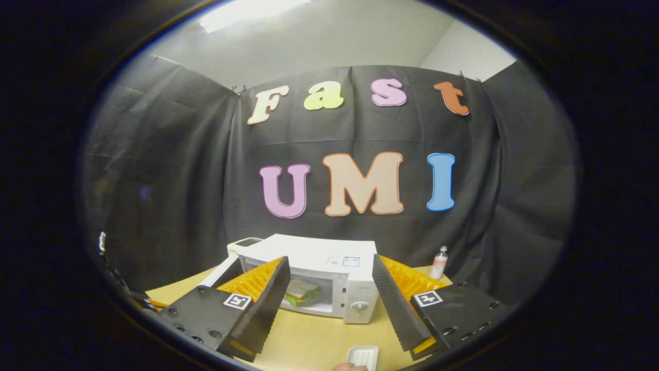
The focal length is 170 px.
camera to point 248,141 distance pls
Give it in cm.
Its depth is about 88.9 centimeters.

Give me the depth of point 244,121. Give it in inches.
Around 35.7 inches.

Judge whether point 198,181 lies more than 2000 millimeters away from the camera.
no

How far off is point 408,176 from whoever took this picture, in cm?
Around 70.3 centimeters.

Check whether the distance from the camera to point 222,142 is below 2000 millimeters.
yes

